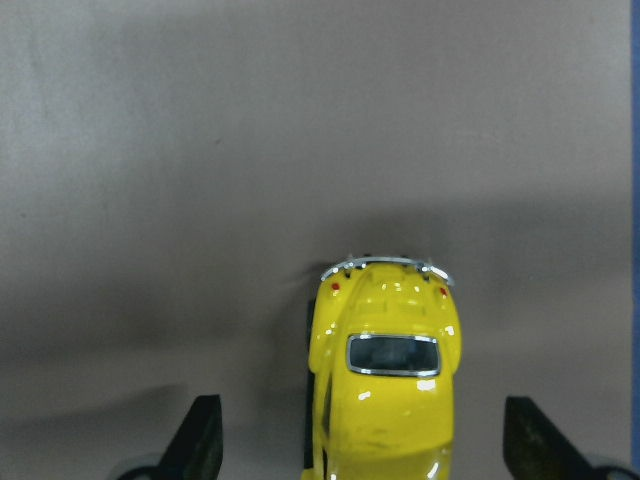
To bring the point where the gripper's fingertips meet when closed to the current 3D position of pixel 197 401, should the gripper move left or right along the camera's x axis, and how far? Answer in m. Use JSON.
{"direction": "left", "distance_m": 0.050}

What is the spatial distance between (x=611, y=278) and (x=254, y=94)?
139 millimetres

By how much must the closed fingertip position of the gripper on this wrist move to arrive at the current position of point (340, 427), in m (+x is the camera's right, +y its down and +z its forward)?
(-0.008, -0.007, -0.033)

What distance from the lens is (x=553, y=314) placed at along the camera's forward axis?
0.542 ft

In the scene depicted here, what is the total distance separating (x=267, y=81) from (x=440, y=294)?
3.41 inches

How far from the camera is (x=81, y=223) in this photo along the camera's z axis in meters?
0.15

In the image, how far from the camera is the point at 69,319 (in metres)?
0.16

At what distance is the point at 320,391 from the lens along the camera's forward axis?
0.450 ft

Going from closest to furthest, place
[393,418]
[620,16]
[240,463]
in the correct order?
[393,418] → [620,16] → [240,463]

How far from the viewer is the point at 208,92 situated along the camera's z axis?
0.15m

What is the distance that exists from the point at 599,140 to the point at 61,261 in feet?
0.61

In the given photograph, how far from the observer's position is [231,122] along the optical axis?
0.495 ft

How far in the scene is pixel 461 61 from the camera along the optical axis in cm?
14.9

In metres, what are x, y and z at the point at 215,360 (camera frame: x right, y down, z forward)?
(-0.038, 0.042, 0.165)

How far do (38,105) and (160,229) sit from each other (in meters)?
0.06

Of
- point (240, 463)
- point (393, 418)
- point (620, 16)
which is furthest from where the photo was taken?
point (240, 463)

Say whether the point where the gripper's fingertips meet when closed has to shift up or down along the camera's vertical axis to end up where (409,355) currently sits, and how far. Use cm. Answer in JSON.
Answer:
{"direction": "up", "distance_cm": 2.5}

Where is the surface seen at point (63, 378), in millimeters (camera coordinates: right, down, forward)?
(-92, 49, 165)

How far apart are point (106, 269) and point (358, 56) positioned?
0.361 ft

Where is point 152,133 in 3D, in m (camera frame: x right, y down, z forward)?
(-0.055, -0.035, 0.151)

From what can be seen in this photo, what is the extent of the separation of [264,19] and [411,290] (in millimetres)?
96

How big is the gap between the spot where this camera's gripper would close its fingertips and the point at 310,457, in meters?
0.03

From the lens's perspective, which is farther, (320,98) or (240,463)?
(240,463)

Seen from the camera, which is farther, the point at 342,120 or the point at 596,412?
the point at 596,412

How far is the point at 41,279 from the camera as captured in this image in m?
0.16

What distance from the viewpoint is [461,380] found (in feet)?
0.56
